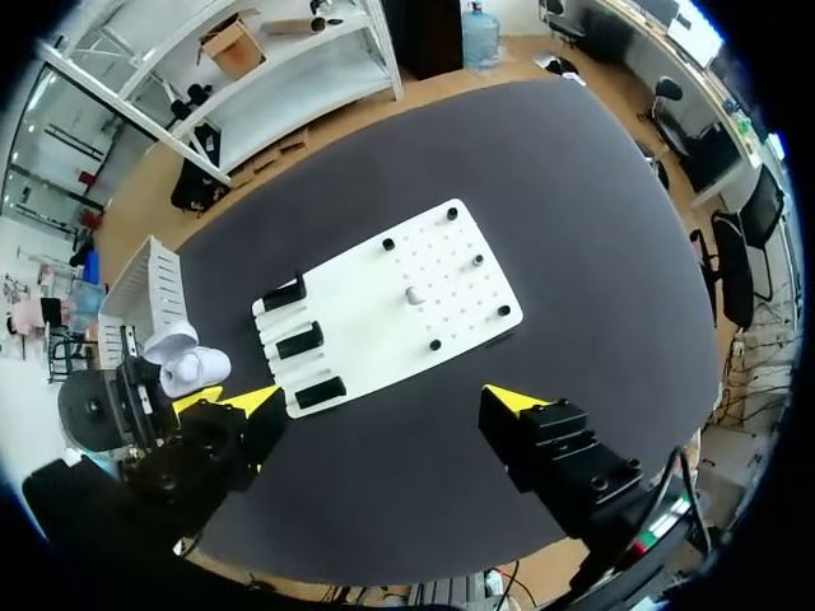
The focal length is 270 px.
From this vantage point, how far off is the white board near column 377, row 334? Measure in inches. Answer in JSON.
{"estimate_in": 11.5}

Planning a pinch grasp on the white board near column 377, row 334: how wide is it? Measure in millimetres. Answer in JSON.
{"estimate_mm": 161}

